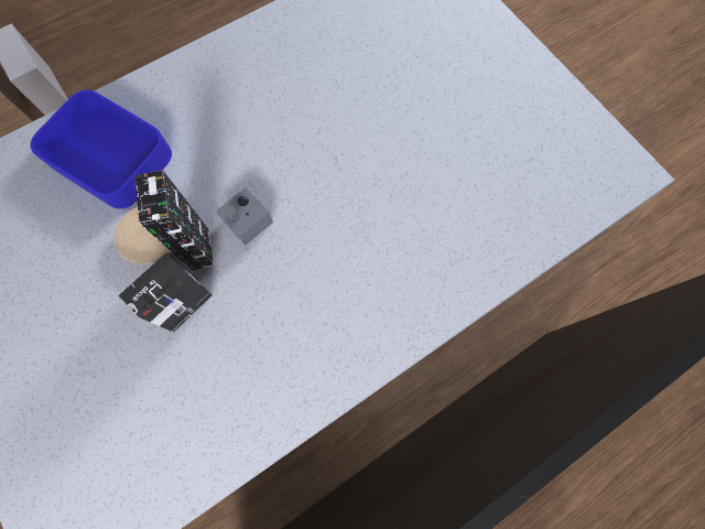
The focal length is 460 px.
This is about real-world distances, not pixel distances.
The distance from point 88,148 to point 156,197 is 13.7in.
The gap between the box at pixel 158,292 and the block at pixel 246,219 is 3.6in.
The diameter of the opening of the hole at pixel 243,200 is 0.7in.
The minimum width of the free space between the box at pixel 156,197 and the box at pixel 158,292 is 0.5in.
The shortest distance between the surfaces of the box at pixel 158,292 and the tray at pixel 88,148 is 6.8in.
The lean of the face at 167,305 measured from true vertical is 0 deg.
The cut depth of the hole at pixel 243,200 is 0.5in.
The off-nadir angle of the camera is 17 deg.
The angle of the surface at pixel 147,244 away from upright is 90 deg.
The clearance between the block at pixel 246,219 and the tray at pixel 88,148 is 5.6in.
